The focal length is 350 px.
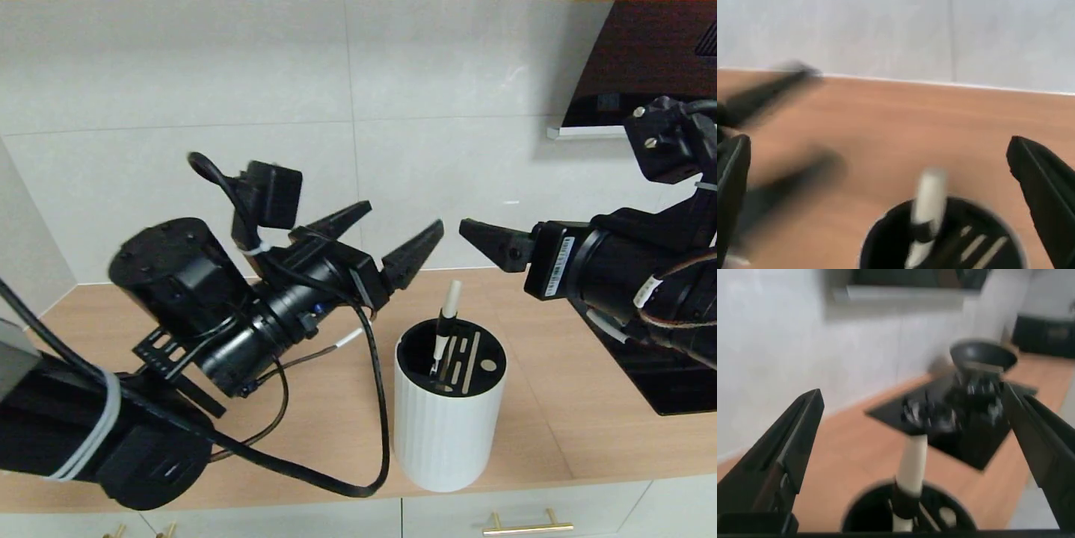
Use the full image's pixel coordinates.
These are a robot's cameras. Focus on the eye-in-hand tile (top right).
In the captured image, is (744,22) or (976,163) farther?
(744,22)

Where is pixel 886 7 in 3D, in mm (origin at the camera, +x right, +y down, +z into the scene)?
(-22, -264, 740)

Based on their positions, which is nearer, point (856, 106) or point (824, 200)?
point (824, 200)

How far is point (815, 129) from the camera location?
0.846 meters

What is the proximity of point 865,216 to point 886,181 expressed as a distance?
90 mm

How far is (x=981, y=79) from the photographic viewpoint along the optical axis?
0.783 meters

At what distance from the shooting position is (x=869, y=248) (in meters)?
0.326

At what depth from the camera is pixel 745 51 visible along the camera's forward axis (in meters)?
0.995

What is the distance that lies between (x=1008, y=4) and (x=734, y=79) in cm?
86.0

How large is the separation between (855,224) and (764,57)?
2.040 feet

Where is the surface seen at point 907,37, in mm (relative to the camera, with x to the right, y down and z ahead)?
(23, -210, 774)

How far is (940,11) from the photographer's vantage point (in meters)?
0.707

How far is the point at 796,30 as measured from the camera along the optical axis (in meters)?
0.868

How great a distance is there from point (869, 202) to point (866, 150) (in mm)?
149

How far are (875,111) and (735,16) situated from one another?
0.474 m

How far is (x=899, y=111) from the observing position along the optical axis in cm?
83.6

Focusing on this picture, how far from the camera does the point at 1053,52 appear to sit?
0.687 meters

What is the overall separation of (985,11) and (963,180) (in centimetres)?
31.9

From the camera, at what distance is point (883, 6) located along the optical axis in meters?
0.741

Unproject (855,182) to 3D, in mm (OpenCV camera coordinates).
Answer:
(-84, 98, 687)

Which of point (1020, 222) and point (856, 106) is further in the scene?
point (856, 106)
